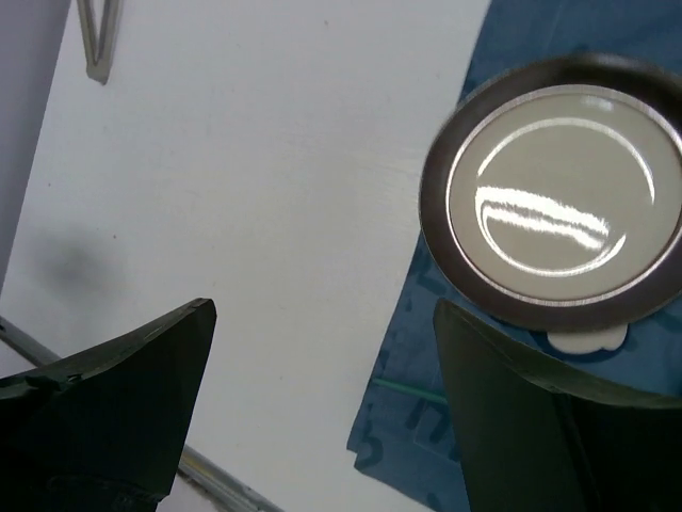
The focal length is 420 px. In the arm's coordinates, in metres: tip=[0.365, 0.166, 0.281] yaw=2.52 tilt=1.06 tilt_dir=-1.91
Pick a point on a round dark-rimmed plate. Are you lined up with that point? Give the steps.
Round dark-rimmed plate: pixel (550, 196)
Going straight down, the gripper lands at: (459, 309)
Gap right in the picture ≈ 0.080 m
Gap up in the picture ≈ 0.095 m
Picture right, in the arm's axes = (cos(yaw), sin(yaw)) = (cos(2.52), sin(2.52)) = (-0.813, 0.582)
Picture up, in the arm's axes = (-sin(yaw), cos(yaw)) = (-0.582, -0.813)
Move = gap right * picture right + gap up * picture up = 0.080 * (-0.813, 0.582) + 0.095 * (-0.582, -0.813) = (-0.120, -0.031) m
New position = tip + move = (0.365, 0.166) + (-0.120, -0.031) = (0.245, 0.135) m
Distance to move = sqrt((-0.120)^2 + (-0.031)^2) = 0.124 m
Lined up (within 0.02 m)? 0.124 >= 0.02, so no
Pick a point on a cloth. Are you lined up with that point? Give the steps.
Cloth: pixel (403, 443)
Going straight down, the gripper lands at: (459, 309)
Gap right in the picture ≈ -0.055 m
Gap up in the picture ≈ -0.129 m
Picture right, in the arm's axes = (cos(yaw), sin(yaw)) = (cos(2.52), sin(2.52)) = (-0.813, 0.582)
Picture up, in the arm's axes = (-sin(yaw), cos(yaw)) = (-0.582, -0.813)
Move = gap right * picture right + gap up * picture up = -0.055 * (-0.813, 0.582) + (-0.129) * (-0.582, -0.813) = (0.120, 0.073) m
New position = tip + move = (0.365, 0.166) + (0.120, 0.073) = (0.485, 0.239) m
Distance to move = sqrt(0.120^2 + 0.073^2) = 0.140 m
Lined up (within 0.02 m)? 0.140 >= 0.02, so no
